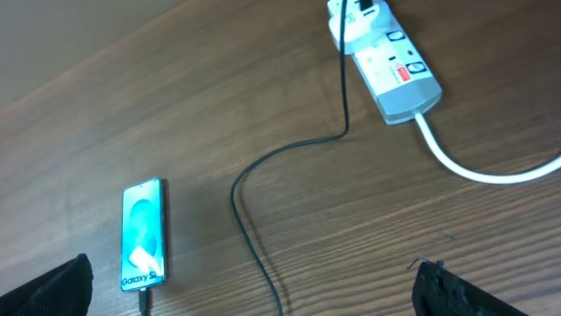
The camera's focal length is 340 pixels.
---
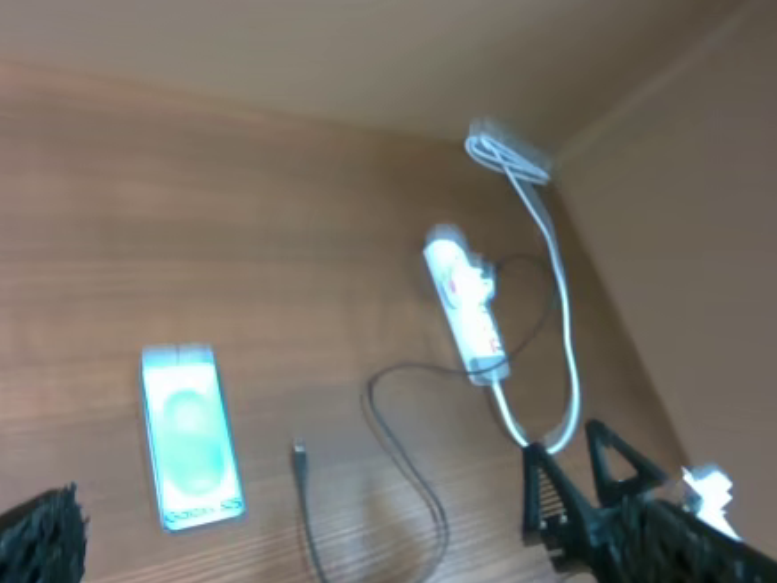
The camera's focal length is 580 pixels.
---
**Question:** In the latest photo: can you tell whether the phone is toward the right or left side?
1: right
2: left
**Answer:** 2

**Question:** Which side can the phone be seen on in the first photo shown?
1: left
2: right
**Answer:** 1

